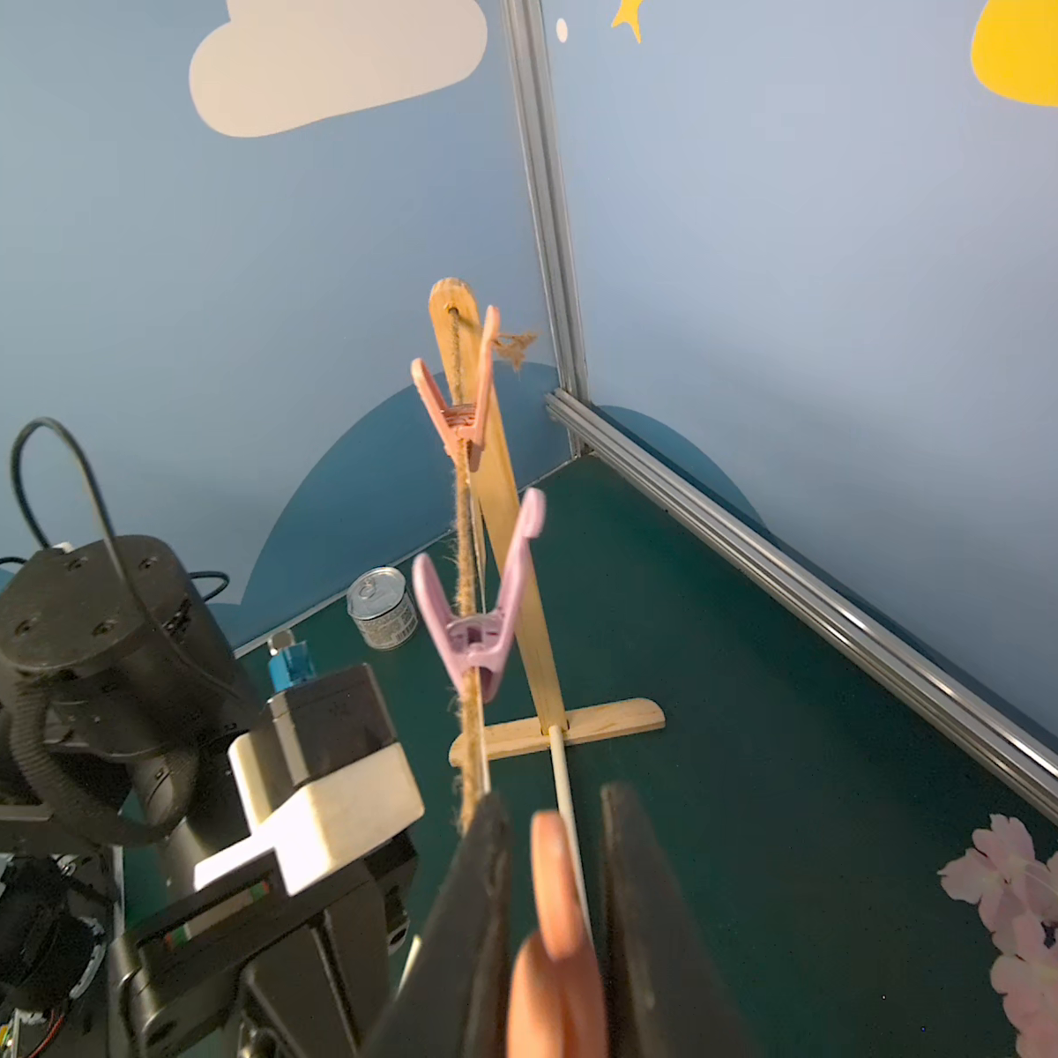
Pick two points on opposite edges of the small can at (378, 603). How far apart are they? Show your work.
Actual size ~ 9.5 cm
Edge pixels: (368, 572), (394, 648)
Size in pixels = sqrt((394 - 368)**2 + (648 - 572)**2) = 80 px
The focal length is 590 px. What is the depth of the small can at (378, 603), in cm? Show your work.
Depth = focal length * actual size / size in pixels = 590 * 9.5 / 80 = 70.1 cm
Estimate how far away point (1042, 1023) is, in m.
0.279
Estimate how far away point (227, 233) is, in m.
0.588
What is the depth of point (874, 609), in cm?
59.9
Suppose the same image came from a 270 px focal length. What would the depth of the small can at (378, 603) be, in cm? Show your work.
Depth = focal length * actual size / size in pixels = 270 * 9.5 / 80 = 32.1 cm
